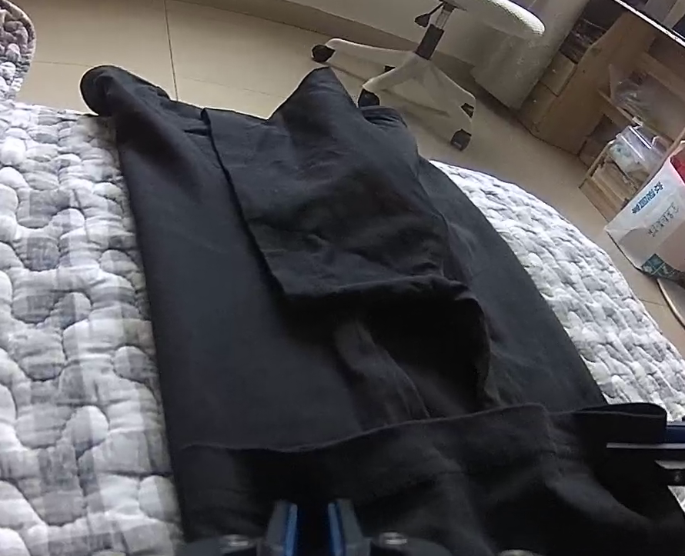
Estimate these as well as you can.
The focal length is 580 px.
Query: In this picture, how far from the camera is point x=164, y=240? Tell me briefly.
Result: 22.8 centimeters or so.
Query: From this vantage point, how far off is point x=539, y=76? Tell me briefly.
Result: About 223.5 centimeters from the camera.
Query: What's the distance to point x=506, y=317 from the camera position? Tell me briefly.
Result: That's 29.9 centimeters.
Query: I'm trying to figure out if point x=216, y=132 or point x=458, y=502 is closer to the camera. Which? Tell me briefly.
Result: Closer: point x=458, y=502
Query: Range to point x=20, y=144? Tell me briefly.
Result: It's 25.0 centimeters away.
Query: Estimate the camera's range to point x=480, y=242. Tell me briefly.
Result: The depth is 34.7 centimeters.
